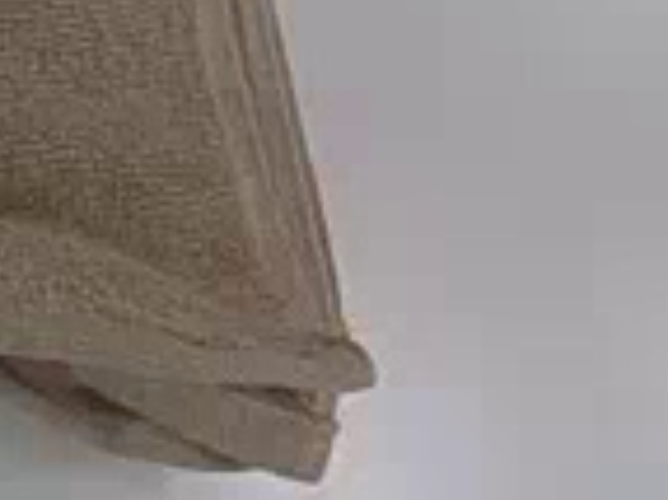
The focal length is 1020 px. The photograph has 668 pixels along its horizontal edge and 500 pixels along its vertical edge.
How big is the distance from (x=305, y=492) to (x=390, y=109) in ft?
0.398

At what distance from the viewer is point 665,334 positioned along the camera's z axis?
0.389m

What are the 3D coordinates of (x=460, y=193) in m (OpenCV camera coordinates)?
(0.040, -0.018, 0.332)

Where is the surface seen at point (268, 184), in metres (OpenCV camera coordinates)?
(-0.018, -0.017, 0.267)

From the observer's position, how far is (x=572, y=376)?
0.349 m

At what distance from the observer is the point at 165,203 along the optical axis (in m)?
0.250

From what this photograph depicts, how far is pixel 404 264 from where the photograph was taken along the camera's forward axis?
309 millimetres

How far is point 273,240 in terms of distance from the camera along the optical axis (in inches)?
10.36

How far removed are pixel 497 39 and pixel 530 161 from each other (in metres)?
0.044

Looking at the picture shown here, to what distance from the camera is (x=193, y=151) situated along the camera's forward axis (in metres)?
0.253

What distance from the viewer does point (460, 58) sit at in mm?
346

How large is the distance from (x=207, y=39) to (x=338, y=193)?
0.064 meters

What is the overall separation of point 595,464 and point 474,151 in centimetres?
11.3

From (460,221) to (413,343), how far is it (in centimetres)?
4.7

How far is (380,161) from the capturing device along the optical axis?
312 mm

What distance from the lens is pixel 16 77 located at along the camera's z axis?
9.24 inches

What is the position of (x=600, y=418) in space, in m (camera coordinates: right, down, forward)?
(0.090, 0.058, 0.354)
